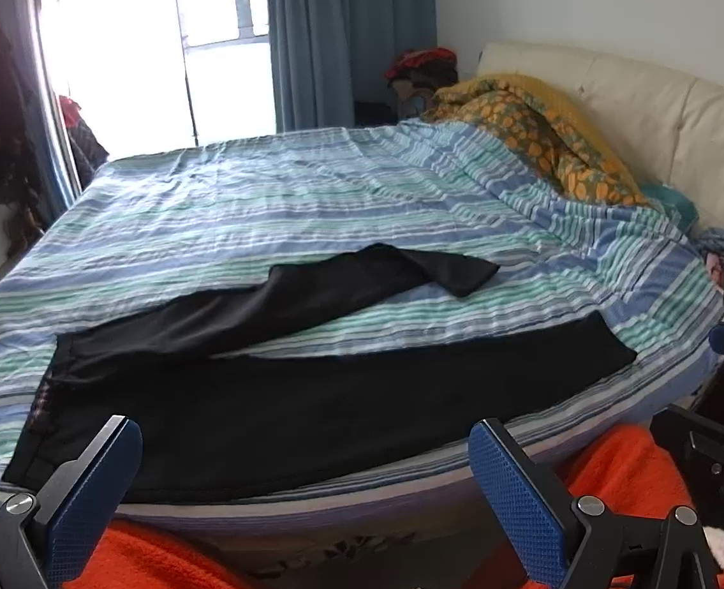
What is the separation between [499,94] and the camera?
1.30 m

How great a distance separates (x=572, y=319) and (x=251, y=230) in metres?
0.75

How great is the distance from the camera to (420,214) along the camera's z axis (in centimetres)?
104.2

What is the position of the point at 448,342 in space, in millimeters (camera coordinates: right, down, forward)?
(134, 73, 595)

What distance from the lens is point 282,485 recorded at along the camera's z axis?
0.39 metres

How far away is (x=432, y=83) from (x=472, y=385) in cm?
238.9

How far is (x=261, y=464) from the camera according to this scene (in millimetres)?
405

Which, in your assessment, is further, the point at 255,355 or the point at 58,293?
the point at 58,293

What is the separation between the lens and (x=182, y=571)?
0.868 ft

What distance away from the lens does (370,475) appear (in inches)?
16.23

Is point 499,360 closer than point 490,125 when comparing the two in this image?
Yes

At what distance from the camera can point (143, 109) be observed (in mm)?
2674

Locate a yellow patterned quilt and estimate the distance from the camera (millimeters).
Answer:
(536, 141), 1161 millimeters

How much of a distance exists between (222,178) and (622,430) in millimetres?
1358

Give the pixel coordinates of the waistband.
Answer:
(43, 402)

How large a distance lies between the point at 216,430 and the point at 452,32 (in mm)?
2761

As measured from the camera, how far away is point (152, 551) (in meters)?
0.28

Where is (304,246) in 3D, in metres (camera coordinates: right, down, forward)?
(-0.125, -0.106, 0.859)

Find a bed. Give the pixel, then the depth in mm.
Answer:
(282, 205), 1070 mm

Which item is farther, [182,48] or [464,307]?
[182,48]
